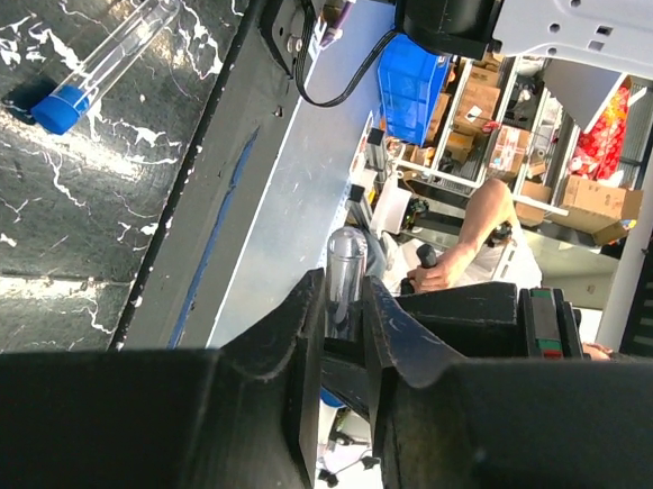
Question: What is the depth gap between the gripper fingertips and the test tube at x=88, y=83, along the approach direction only?
Answer: approximately 77 mm

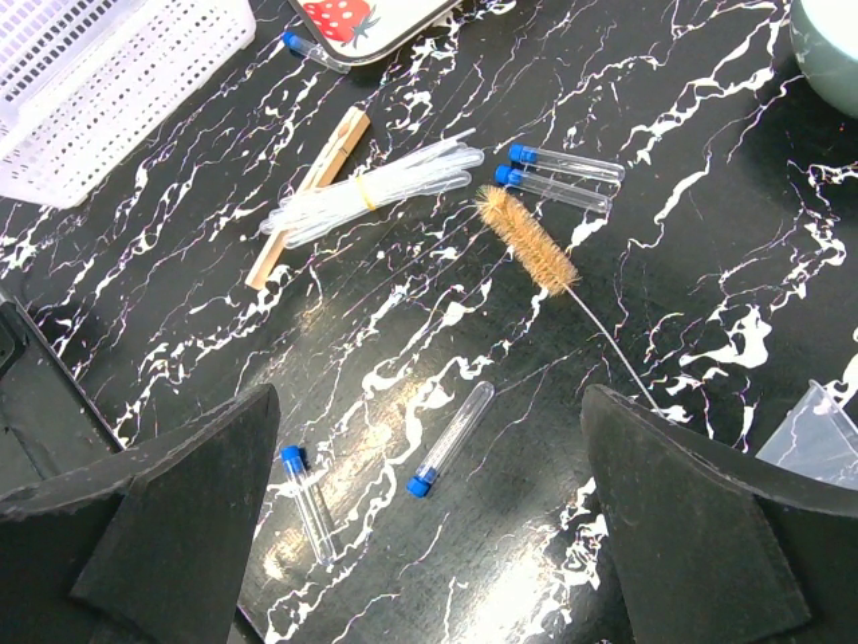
Question: What is the depth gap between the gripper fingertips and the blue-capped test tube at x=469, y=415, along the approach direction only?
Answer: approximately 99 mm

